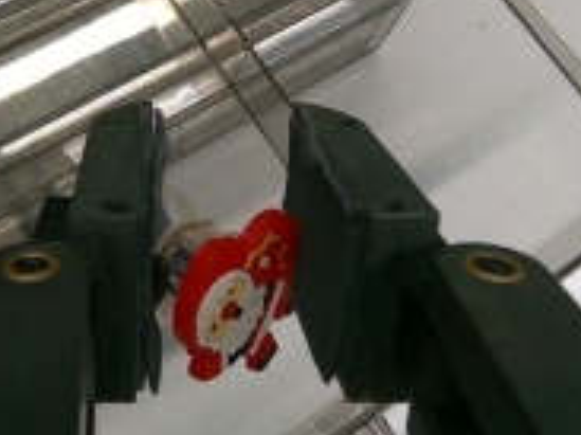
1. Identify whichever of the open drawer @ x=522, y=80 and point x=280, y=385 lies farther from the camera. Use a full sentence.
Checking the open drawer @ x=522, y=80 against point x=280, y=385, the farther from the camera turns out to be the open drawer @ x=522, y=80.
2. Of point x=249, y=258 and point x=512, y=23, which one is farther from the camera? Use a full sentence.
Comparing point x=512, y=23 with point x=249, y=258, the object at greater depth is point x=512, y=23.
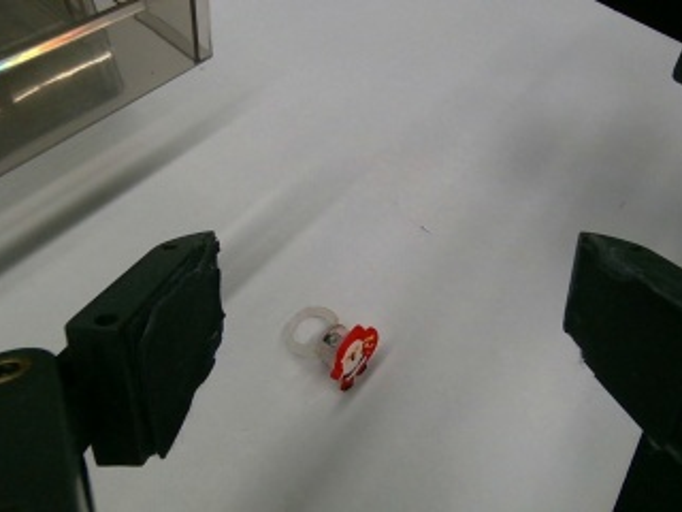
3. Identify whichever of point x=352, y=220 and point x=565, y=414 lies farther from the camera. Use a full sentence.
Checking point x=352, y=220 against point x=565, y=414, the farther from the camera turns out to be point x=352, y=220.
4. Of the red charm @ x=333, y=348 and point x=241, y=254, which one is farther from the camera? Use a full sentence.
Comparing point x=241, y=254 with the red charm @ x=333, y=348, the object at greater depth is point x=241, y=254.
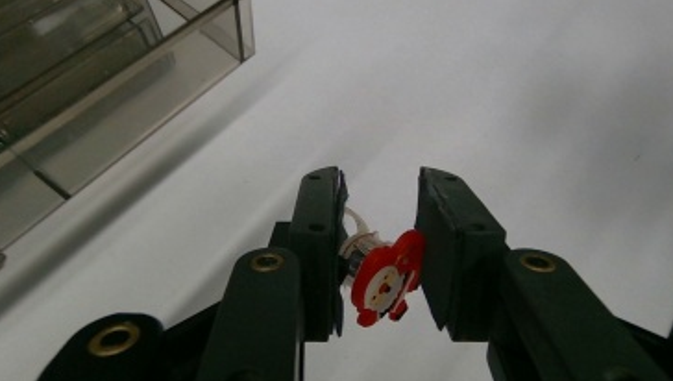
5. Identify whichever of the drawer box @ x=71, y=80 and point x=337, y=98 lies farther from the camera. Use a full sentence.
Checking the drawer box @ x=71, y=80 against point x=337, y=98, the farther from the camera turns out to be point x=337, y=98.
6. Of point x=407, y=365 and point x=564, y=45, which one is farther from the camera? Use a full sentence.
Comparing point x=564, y=45 with point x=407, y=365, the object at greater depth is point x=564, y=45.
